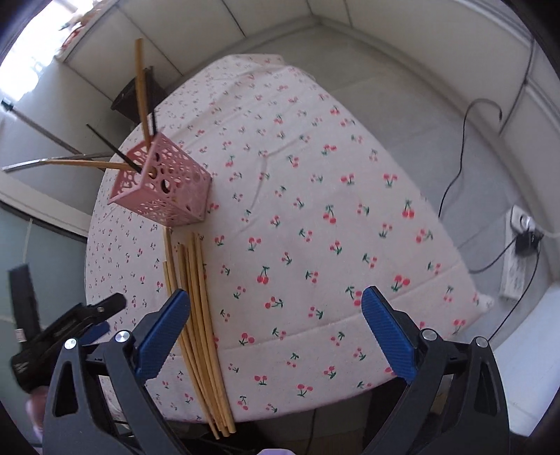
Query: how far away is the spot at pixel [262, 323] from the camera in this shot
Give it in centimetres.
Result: 19.1 cm.
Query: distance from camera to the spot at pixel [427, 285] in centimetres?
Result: 14.8 cm.
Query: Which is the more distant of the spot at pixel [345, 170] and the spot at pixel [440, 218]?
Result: The spot at pixel [440, 218].
